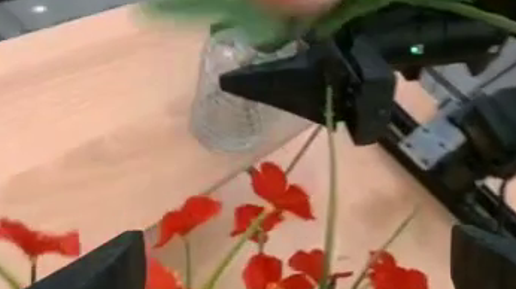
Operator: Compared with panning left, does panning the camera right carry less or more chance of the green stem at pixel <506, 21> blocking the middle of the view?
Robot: more
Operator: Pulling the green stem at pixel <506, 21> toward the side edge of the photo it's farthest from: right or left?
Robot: left
